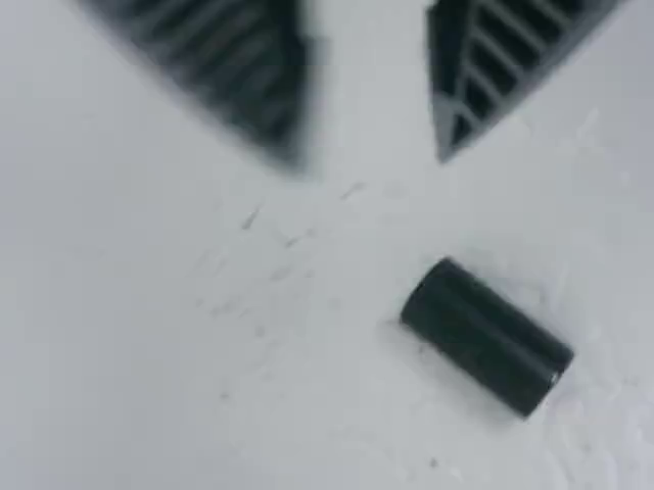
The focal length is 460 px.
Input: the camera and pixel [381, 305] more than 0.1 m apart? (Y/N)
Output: Y
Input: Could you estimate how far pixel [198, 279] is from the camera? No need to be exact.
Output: 0.21 m
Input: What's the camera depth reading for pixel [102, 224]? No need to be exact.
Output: 0.21 m
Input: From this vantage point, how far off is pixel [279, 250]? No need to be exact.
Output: 0.22 m
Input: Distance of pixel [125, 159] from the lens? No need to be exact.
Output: 0.21 m
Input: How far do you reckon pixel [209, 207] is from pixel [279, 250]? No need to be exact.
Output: 0.04 m
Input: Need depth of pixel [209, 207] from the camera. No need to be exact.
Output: 0.22 m
